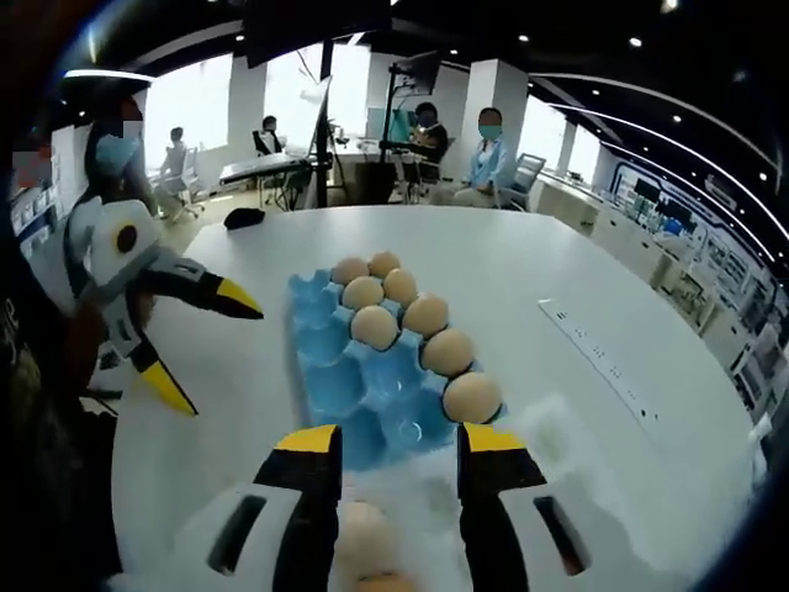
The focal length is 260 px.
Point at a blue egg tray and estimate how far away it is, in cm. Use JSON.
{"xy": [379, 395], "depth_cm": 17.9}
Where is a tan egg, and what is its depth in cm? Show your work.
Location: (425, 317)
Opposite edges: (408, 306), (445, 324)
Apparent span = √((445 - 408)² + (324 - 306)²) = 41 px
Actual span ≈ 3.8 cm
Distance from the camera = focal length × actual span / apparent span = 260 × 3.8 / 41 = 24.1 cm
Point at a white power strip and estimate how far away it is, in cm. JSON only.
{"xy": [565, 320], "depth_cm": 33.7}
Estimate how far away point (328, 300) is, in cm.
26.5
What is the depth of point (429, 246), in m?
0.47
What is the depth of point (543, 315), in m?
0.34
